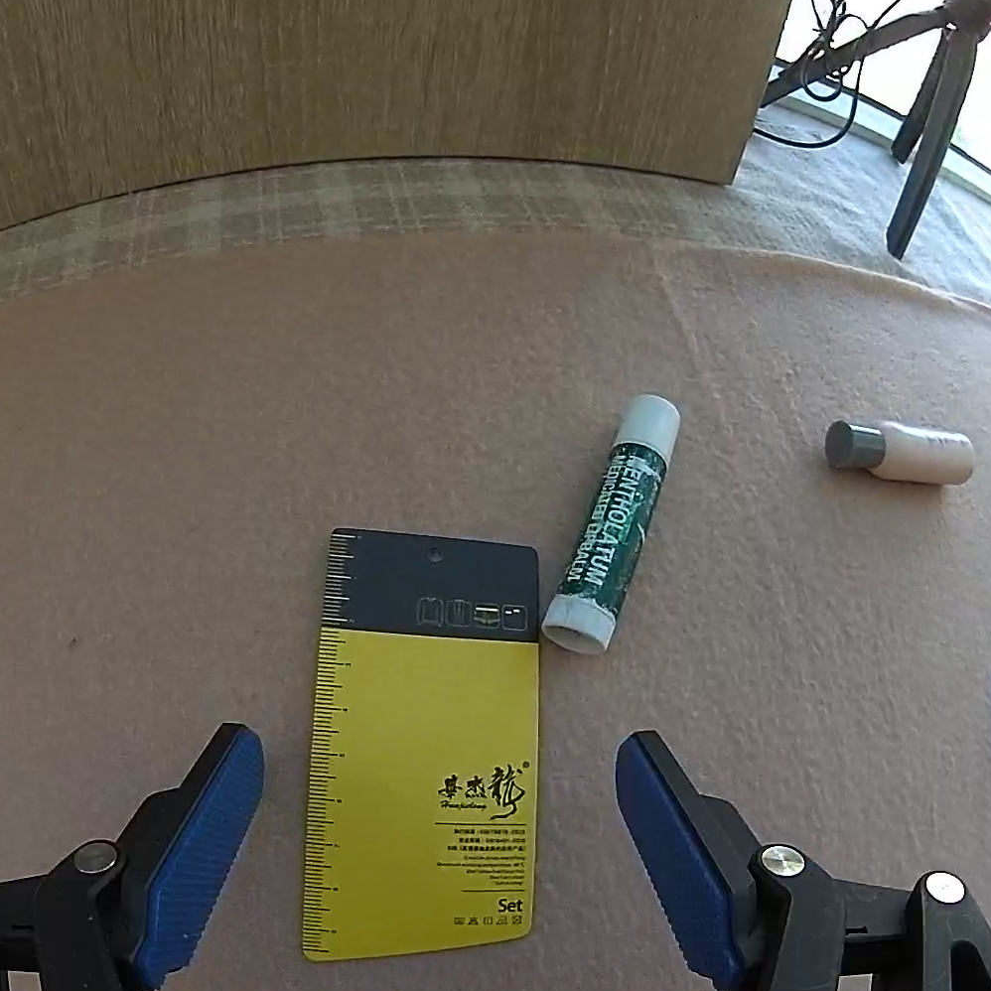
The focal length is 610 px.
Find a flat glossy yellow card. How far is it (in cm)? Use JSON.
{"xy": [423, 778], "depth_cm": 12.8}
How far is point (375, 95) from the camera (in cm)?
17.3
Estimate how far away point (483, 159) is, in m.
0.205
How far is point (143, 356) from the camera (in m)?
0.158
